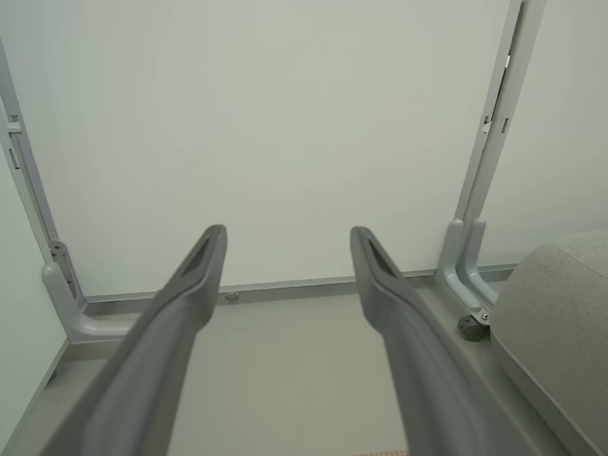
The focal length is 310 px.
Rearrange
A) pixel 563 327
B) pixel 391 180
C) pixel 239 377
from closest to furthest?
1. pixel 563 327
2. pixel 239 377
3. pixel 391 180

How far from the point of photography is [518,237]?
874 millimetres

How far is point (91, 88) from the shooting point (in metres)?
0.488

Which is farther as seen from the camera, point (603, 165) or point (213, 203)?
point (603, 165)

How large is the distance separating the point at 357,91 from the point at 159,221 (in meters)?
0.476

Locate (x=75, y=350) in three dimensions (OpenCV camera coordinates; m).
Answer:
(-0.479, 0.260, 0.617)

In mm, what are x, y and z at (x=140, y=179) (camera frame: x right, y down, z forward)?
(-316, -94, 580)

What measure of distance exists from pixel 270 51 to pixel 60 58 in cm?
34.7

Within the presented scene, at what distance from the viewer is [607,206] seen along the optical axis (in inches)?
34.91

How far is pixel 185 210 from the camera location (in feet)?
2.074

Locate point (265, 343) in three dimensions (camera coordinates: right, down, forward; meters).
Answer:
(-0.086, 0.258, 0.698)

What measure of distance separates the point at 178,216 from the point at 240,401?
0.381 m

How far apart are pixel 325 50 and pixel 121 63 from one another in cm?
35.4

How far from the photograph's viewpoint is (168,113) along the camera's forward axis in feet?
1.768

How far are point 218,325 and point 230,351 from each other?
0.276ft

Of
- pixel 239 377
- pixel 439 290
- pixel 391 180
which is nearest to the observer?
pixel 239 377

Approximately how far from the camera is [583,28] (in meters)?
0.632

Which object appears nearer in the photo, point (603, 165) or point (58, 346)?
point (58, 346)

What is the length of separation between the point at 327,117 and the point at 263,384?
0.539 m

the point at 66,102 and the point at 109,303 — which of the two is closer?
the point at 66,102

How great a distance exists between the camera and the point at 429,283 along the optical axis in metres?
0.899

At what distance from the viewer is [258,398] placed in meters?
0.585

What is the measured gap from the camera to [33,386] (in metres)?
0.460
